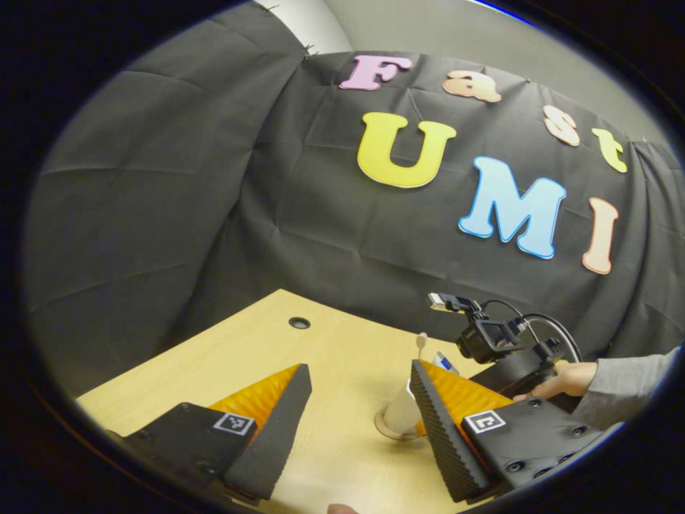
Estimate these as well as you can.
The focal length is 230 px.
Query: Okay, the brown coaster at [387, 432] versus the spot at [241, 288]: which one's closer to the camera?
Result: brown coaster at [387, 432]
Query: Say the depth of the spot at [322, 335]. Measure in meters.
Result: 0.572
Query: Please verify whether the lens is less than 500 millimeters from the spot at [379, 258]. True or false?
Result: false
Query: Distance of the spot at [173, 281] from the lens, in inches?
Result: 26.8
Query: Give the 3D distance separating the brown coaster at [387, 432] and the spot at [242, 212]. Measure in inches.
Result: 41.3
